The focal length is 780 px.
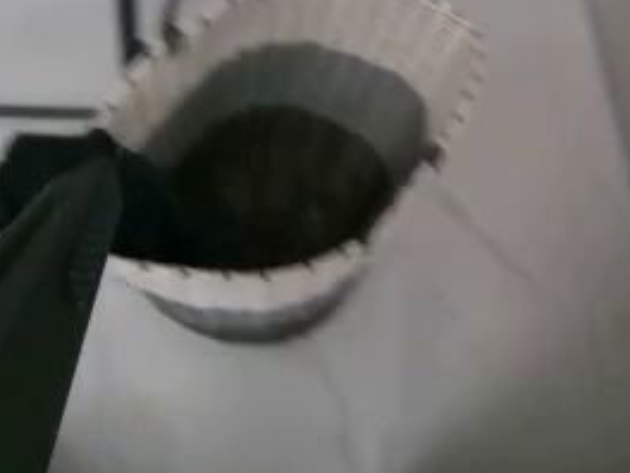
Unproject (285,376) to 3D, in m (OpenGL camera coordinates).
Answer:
(-0.046, -0.213, -1.205)

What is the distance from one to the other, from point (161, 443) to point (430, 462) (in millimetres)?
412

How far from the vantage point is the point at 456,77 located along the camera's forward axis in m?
0.962

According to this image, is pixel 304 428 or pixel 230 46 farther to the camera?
pixel 304 428

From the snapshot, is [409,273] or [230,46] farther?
[409,273]

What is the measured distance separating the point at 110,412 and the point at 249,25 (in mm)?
591

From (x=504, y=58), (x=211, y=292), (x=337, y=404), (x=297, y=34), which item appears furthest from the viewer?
(x=504, y=58)

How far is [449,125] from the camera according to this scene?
2.801 feet

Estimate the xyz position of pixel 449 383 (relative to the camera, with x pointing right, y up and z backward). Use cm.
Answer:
(21.8, -23.6, -125.8)

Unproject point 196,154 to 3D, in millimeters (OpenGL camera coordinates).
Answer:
(-175, 124, -1142)

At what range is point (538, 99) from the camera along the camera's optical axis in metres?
1.460

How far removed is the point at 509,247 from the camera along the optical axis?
1.354m

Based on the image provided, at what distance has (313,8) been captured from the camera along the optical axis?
0.956 m

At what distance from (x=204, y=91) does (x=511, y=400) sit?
70.7cm

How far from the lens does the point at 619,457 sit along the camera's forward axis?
1.279 m

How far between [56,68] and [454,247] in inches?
29.01

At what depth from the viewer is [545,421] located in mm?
1271

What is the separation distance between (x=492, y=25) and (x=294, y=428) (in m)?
0.856

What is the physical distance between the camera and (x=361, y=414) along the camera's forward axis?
3.976 feet

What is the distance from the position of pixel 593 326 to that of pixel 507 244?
0.206 metres

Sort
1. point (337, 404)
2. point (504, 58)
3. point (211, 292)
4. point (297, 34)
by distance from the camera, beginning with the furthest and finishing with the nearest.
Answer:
point (504, 58), point (337, 404), point (297, 34), point (211, 292)

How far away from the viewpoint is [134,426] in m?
1.141
